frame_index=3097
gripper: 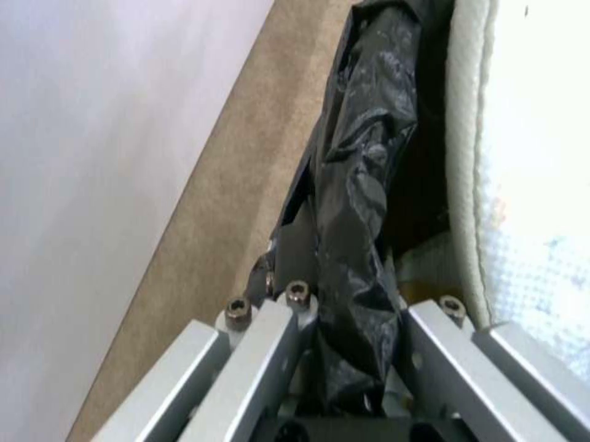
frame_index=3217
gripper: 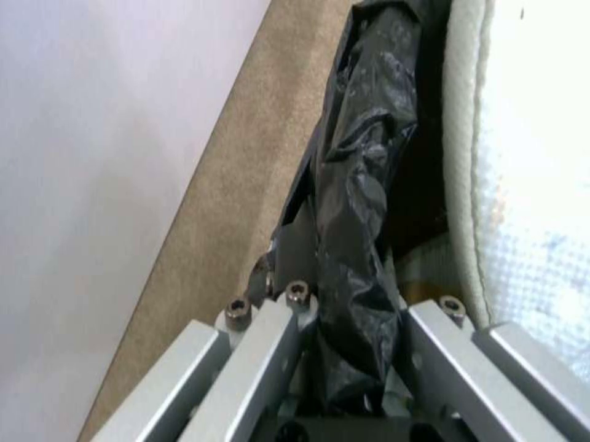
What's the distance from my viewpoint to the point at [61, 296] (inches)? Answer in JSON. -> {"result_in": 12.0}
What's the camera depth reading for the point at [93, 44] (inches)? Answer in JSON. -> {"result_in": 10.4}
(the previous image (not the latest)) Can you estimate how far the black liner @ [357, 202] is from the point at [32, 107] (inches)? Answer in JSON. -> {"result_in": 10.1}
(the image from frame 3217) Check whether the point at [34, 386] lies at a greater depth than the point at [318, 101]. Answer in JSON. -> {"result": false}
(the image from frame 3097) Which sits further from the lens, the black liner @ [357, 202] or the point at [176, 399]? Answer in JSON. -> {"result": "black liner @ [357, 202]"}
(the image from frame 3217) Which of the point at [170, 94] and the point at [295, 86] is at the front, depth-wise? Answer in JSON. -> {"result": "point at [170, 94]"}
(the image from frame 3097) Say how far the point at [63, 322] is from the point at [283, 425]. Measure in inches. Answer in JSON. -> {"result_in": 14.1}
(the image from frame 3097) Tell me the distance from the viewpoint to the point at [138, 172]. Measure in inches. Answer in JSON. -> {"result_in": 14.9}
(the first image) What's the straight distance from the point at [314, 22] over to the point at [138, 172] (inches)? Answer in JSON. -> {"result_in": 24.4}
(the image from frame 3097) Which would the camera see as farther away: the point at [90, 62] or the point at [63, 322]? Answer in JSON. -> {"result": "point at [63, 322]"}
